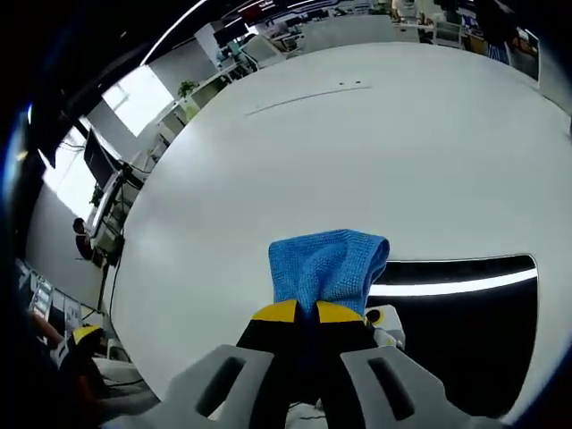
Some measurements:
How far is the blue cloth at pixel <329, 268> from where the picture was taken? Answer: 0.11 m
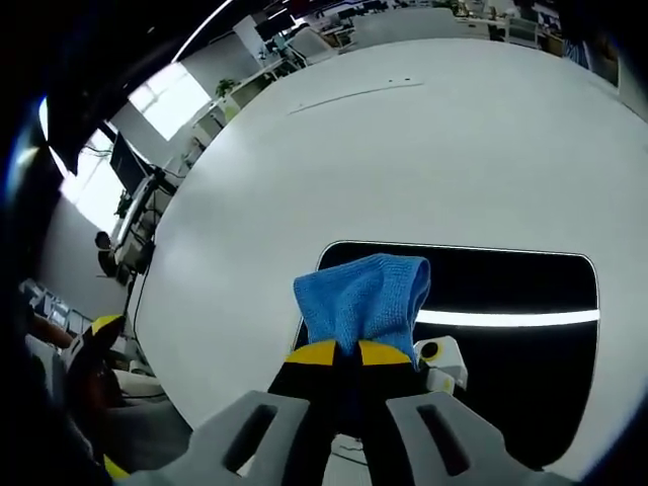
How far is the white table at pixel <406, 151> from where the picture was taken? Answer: 0.20 m
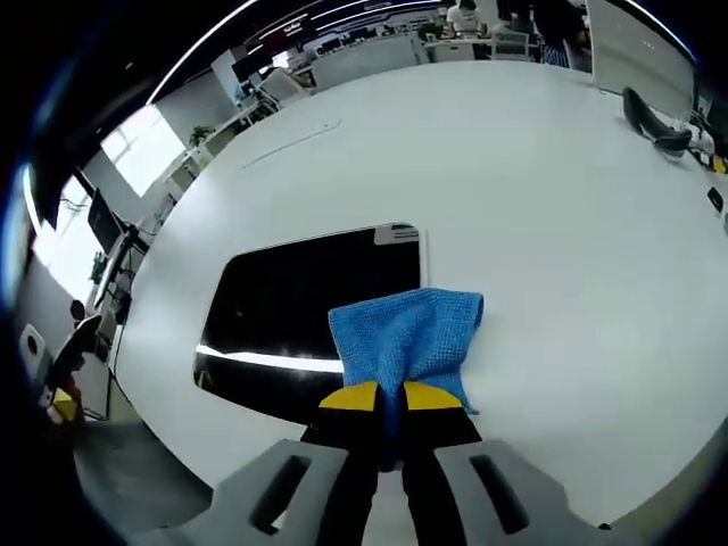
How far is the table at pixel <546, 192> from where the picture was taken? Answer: 0.18 m
